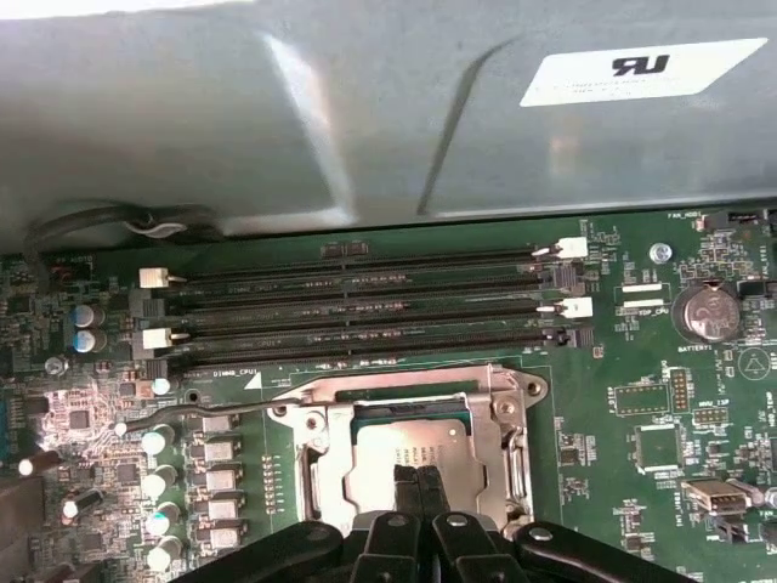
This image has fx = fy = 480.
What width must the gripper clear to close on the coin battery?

2.1 centimeters.

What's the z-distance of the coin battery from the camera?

17.4 centimeters.

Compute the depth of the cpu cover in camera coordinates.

17.1 centimeters.

